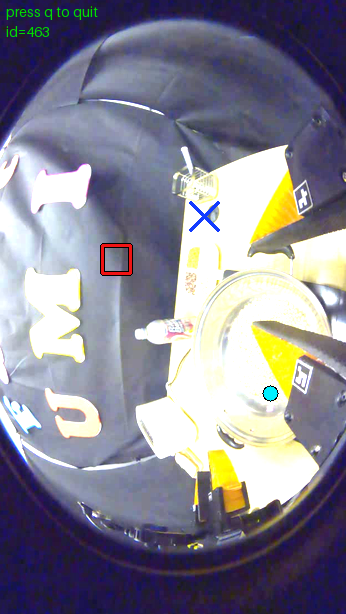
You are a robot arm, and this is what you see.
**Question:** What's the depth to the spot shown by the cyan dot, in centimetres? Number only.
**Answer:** 23.8

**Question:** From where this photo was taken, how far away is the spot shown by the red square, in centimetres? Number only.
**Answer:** 57.8

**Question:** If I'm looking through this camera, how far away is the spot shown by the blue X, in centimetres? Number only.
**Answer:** 44.5

